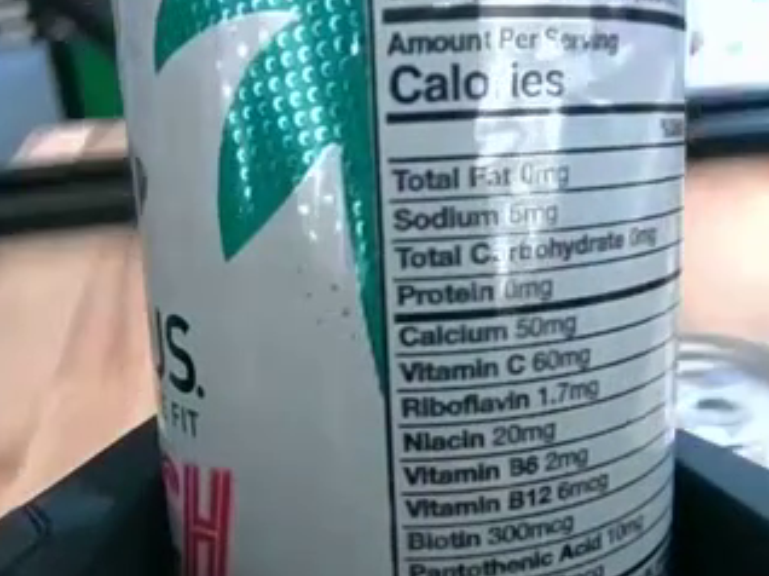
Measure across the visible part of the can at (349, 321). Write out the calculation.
True span ≈ 5.1 cm
Edge pixels: (151, 321), (675, 321)
Span in the image = 675 - 151 = 524 px
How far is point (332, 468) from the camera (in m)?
0.068
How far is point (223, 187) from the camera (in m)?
0.067
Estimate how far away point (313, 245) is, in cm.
6.5
